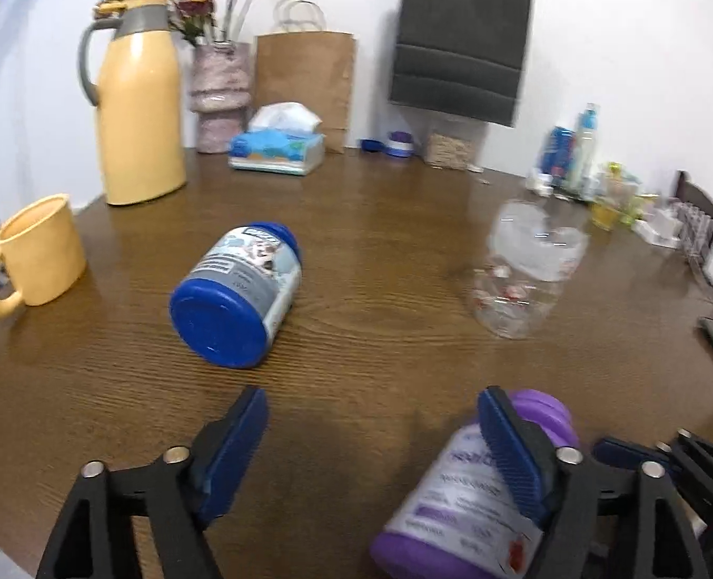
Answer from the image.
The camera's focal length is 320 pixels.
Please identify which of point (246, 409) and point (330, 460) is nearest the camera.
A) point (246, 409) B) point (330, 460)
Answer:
A
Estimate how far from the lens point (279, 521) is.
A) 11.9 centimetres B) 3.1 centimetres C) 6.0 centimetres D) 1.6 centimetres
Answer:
A
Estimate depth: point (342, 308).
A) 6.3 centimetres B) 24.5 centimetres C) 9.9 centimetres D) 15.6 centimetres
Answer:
B
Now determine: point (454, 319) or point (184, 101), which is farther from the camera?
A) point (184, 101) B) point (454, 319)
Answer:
A
